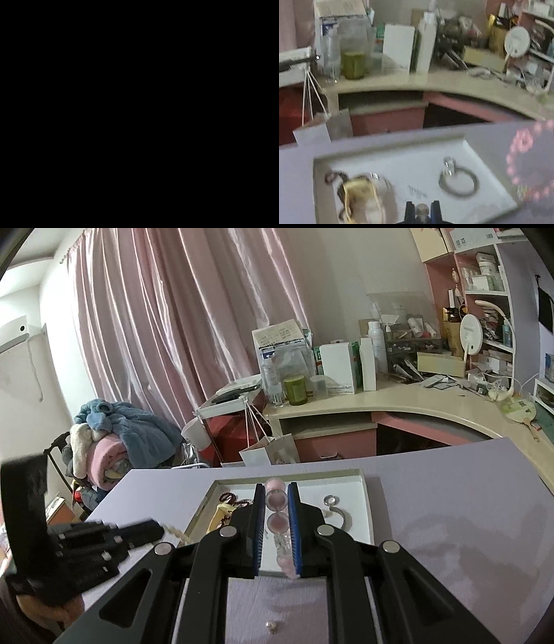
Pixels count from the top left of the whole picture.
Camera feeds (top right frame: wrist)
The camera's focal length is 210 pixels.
How distant is the shallow white cardboard tray seen at (495, 185) from the spot at (515, 104)?
[1] 14.7 cm
[2] 87.0 cm
[3] 26.6 cm
[4] 48.1 cm
[4] 48.1 cm
In this image, which is closer: the shallow white cardboard tray seen at (495, 185) or the spot at (515, 104)?
[1] the spot at (515, 104)
[2] the shallow white cardboard tray seen at (495, 185)
[2] the shallow white cardboard tray seen at (495, 185)
Out of the spot at (288, 204) and the spot at (320, 147), which is closer in?
[1] the spot at (320, 147)
[2] the spot at (288, 204)
[2] the spot at (288, 204)
distance camera the spot at (473, 223)
[1] 13.3 cm
[2] 23.8 cm
[2] 23.8 cm
How far into the scene is the spot at (451, 72), counting from the camera?
[1] 56.4 cm
[2] 152.5 cm
[3] 92.8 cm
[4] 34.3 cm
[3] 92.8 cm
What is the true 3D distance from the spot at (288, 204) to the spot at (283, 42)?
[1] 126.8 cm
[2] 79.3 cm
[3] 202.7 cm
[2] 79.3 cm
the depth at the spot at (348, 19)?
[1] 20.3 cm
[2] 37.4 cm
[3] 69.0 cm
[3] 69.0 cm
What depth would a depth sensor at the camera report for the spot at (283, 42)?
[1] 17.0 cm
[2] 36.0 cm
[3] 76.4 cm
[3] 76.4 cm
